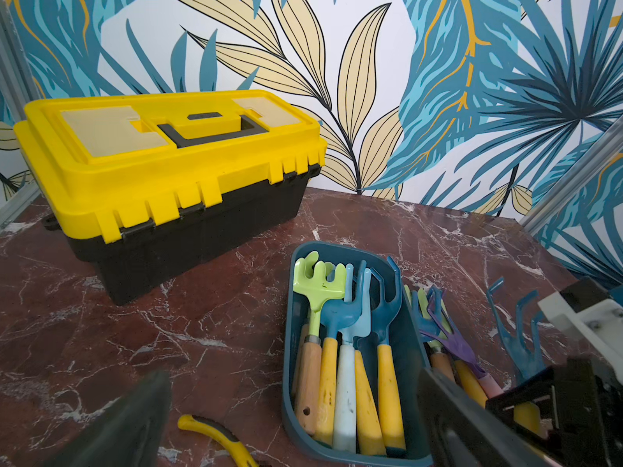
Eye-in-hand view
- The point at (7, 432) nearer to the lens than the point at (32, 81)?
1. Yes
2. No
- 1. Yes
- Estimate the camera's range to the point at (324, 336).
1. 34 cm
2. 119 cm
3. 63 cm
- 1. 34 cm
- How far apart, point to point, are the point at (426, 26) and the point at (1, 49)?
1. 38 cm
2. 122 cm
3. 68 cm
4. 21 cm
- 3. 68 cm
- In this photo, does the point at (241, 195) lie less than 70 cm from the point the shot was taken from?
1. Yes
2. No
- 1. Yes
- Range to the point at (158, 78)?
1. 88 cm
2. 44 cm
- 2. 44 cm
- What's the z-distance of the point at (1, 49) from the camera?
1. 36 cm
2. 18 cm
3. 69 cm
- 1. 36 cm
